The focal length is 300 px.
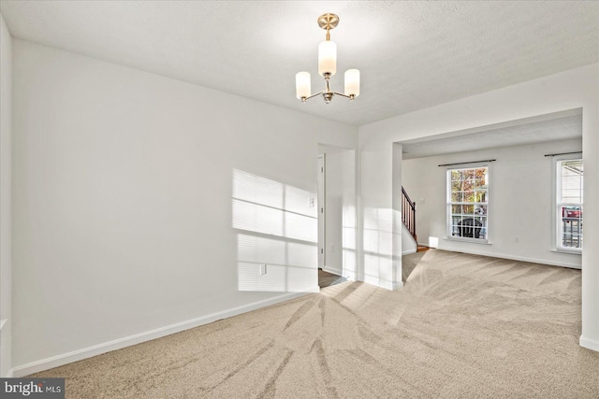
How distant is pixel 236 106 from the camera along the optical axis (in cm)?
337

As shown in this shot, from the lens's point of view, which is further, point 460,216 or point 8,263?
point 460,216

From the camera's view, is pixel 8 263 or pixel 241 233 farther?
pixel 241 233

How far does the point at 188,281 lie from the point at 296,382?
1493 mm

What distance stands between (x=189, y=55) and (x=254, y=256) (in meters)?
2.17

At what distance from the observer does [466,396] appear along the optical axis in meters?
1.98

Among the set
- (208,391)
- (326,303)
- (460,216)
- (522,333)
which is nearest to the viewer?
(208,391)

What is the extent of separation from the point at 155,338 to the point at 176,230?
3.37ft

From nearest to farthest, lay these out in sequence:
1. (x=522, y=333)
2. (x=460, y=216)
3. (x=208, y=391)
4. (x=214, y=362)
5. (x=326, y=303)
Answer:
(x=208, y=391) < (x=214, y=362) < (x=522, y=333) < (x=326, y=303) < (x=460, y=216)

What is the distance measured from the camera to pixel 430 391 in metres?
2.03

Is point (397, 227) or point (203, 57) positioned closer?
point (203, 57)

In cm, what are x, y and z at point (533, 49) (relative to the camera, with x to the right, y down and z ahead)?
(186, -119, 236)

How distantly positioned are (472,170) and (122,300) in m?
7.28

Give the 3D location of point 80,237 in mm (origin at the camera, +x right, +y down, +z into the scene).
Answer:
(-1794, 314, 2424)

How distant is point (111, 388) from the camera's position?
6.84 feet

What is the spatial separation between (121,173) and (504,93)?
3.88 m

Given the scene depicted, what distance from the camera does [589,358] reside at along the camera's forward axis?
2.44 metres

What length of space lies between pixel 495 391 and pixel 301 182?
281cm

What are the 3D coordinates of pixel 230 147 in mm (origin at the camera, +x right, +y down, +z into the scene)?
(-769, -586, 3312)

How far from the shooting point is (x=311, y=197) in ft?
13.4

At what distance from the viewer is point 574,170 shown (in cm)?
559

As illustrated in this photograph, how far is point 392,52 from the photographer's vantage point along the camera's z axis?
2.42m

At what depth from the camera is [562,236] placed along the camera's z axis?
566 centimetres
